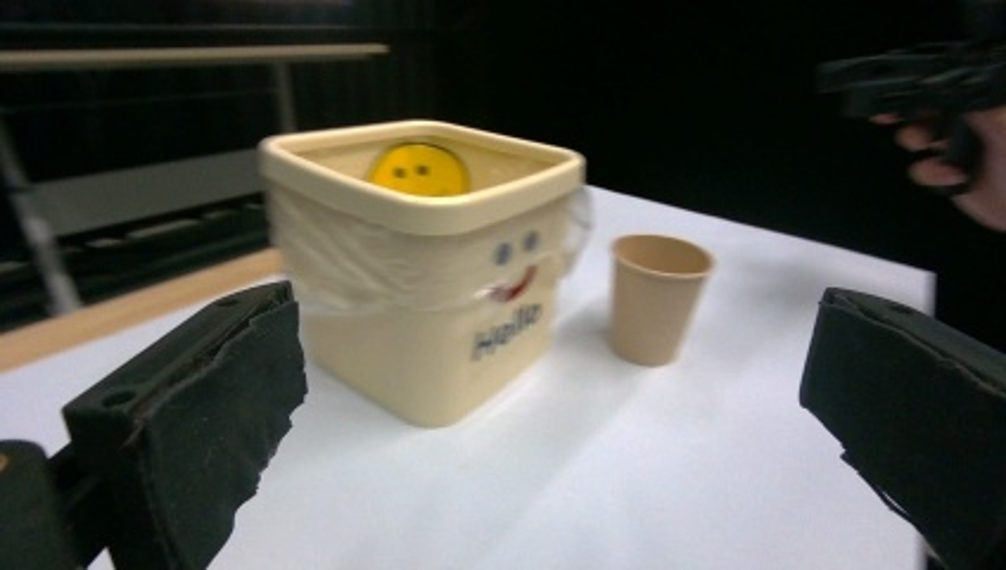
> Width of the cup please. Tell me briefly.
Around 5.9 cm, I'd say.
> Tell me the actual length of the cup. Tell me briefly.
About 10.0 cm.
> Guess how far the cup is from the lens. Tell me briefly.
The camera is 36.9 cm from the cup.
